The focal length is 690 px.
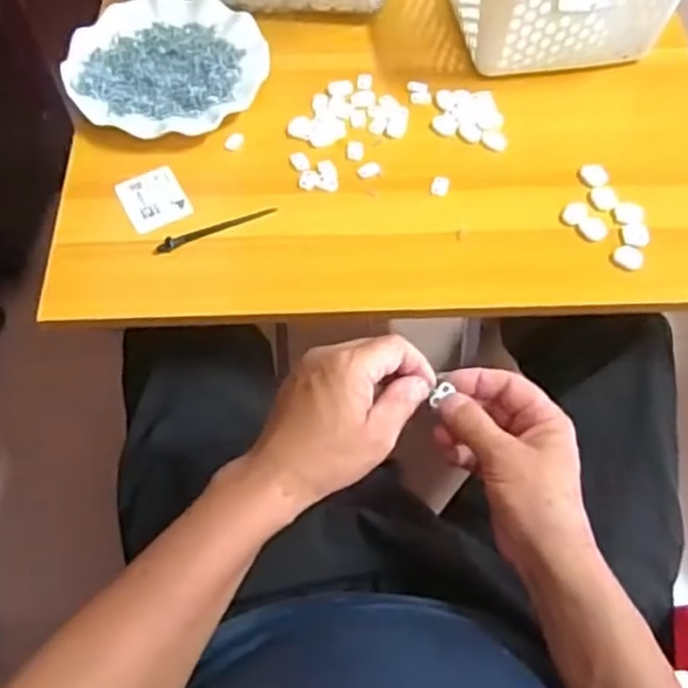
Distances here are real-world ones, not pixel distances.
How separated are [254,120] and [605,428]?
1.340 feet

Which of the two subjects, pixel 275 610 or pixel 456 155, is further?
pixel 456 155

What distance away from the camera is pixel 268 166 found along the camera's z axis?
608 millimetres

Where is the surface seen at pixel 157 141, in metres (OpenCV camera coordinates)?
(-0.164, -0.178, 0.610)

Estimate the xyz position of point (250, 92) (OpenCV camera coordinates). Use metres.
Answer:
(-0.086, -0.229, 0.631)

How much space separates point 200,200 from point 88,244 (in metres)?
0.10

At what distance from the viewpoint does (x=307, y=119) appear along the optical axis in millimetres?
634

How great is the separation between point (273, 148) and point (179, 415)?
24.8cm

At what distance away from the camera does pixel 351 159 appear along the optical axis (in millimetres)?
616

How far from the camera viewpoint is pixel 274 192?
0.60 metres

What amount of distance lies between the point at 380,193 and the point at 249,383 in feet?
0.65

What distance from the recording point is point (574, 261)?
1.883ft

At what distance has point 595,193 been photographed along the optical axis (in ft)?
1.96

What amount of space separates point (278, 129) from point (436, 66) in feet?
0.58

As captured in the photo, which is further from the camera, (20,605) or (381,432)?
(20,605)

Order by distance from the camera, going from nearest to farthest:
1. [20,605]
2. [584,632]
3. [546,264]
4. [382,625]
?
[584,632] → [382,625] → [546,264] → [20,605]

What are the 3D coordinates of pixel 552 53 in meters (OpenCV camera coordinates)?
(0.192, -0.268, 0.640)

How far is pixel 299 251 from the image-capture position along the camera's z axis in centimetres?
58.2

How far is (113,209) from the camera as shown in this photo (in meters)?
0.59

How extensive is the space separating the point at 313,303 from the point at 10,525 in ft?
1.99

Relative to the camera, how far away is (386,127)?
24.85 inches

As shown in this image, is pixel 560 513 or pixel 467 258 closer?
pixel 560 513

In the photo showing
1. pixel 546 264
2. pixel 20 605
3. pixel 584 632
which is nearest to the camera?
pixel 584 632
